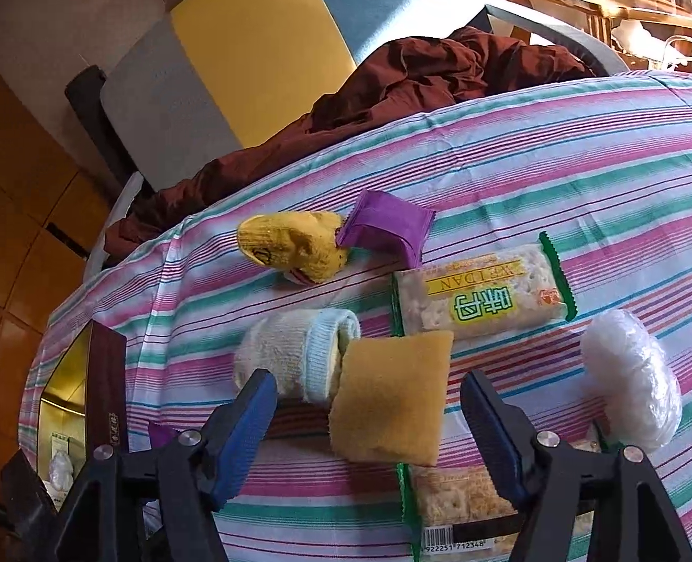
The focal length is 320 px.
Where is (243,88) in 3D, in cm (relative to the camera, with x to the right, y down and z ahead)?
(-28.0, -50.9, 71.4)

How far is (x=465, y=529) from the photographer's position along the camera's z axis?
105 millimetres

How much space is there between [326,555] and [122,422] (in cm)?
25.3

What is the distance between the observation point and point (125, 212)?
801mm

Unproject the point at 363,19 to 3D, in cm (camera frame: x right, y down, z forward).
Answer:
(2.9, -63.4, 58.9)

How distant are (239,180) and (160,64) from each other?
68.4 cm

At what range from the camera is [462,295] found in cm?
17.3

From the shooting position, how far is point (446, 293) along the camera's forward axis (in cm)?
17.8

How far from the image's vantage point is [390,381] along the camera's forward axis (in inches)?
5.86

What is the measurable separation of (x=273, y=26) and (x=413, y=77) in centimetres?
45.5

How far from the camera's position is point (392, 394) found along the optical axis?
0.476 feet

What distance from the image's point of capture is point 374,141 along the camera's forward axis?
1.030 ft

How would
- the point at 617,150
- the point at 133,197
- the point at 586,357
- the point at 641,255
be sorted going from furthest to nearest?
1. the point at 133,197
2. the point at 617,150
3. the point at 641,255
4. the point at 586,357

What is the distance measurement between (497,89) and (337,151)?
11.85 inches

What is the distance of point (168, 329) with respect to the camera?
1.028ft

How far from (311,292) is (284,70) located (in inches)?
28.10

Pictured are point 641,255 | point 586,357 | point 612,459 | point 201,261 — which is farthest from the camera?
point 201,261

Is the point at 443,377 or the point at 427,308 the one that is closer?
the point at 443,377

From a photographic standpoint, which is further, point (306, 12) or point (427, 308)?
point (306, 12)

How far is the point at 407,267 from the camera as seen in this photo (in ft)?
0.690

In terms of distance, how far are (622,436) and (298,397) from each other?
0.173m

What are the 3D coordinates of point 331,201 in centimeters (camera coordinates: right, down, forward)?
(-1.3, -7.2, 29.0)

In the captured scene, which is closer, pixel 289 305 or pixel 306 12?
pixel 289 305
